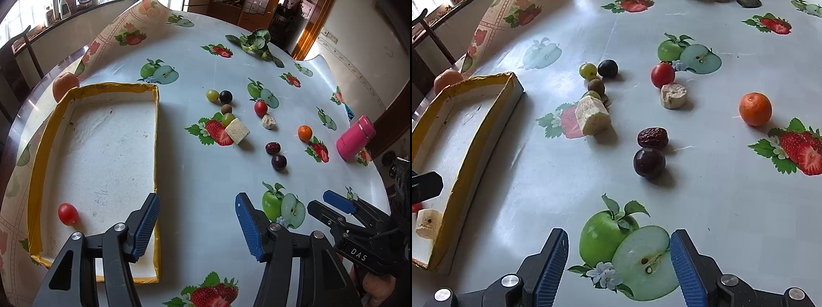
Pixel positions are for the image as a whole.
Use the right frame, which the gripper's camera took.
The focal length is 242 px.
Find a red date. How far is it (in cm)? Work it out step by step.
Position in the image: (653, 137)
Edges: (637, 138), (668, 138)
Size in pixels = 668 - 637 = 31 px
Physical size ≈ 3.0 cm
Distance = focal length × physical size / size in pixels = 242 × 3.0 / 31 = 23.4 cm
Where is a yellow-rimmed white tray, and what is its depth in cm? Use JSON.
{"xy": [474, 122], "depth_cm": 33.7}
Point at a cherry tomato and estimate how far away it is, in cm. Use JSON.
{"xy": [662, 75], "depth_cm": 26.7}
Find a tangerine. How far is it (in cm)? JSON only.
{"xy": [755, 109], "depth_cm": 20.3}
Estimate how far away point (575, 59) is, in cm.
35.3
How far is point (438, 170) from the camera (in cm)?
30.3
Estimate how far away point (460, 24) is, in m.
0.958
